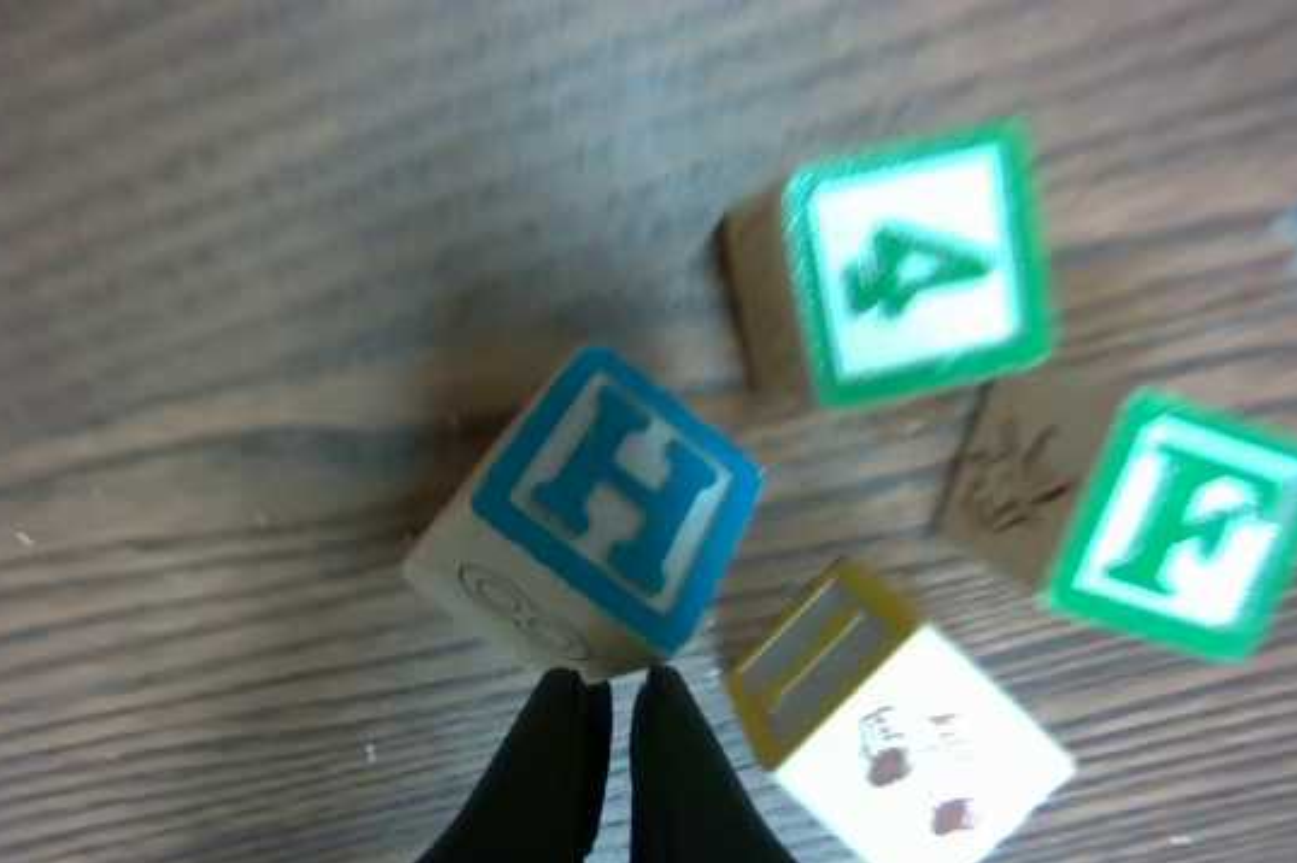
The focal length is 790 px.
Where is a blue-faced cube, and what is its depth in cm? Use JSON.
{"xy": [574, 550], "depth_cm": 8.6}
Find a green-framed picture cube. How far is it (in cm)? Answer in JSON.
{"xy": [885, 244], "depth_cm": 9.2}
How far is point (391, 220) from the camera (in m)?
0.12
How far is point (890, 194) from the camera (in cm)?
9.1
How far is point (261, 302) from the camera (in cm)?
12.0
